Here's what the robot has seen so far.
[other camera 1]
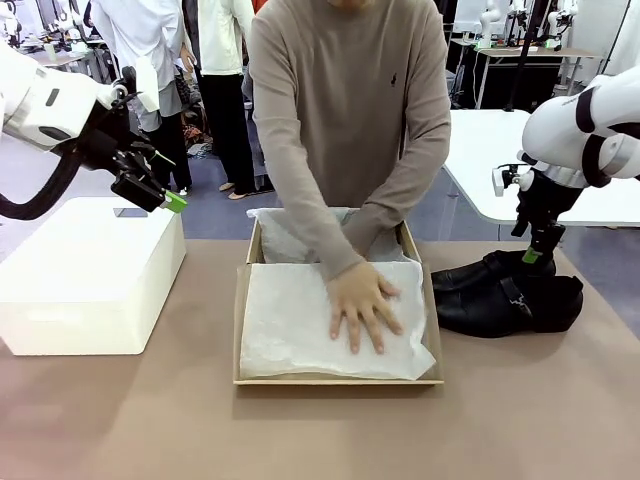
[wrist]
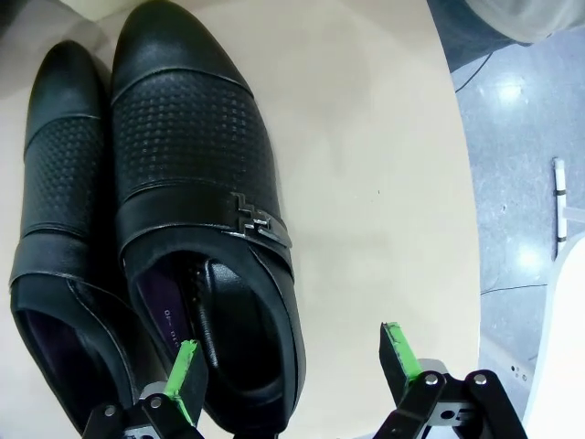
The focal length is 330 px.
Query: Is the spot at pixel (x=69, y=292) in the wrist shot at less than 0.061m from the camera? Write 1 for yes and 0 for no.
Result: 0
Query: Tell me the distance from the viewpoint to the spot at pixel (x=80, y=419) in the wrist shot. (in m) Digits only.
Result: 0.150
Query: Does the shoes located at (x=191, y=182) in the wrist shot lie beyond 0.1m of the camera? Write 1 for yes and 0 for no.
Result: 1
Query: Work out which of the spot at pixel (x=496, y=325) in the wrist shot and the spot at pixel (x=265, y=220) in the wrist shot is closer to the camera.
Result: spot at pixel (x=265, y=220) in the wrist shot
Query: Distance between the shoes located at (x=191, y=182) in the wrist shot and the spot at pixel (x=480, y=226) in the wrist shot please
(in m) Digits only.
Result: 1.323
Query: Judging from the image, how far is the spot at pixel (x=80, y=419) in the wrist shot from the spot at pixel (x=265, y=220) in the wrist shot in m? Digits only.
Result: 0.170
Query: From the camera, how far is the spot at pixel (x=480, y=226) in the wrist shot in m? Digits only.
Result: 1.192
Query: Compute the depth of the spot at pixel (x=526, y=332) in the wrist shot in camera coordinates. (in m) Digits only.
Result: 1.295
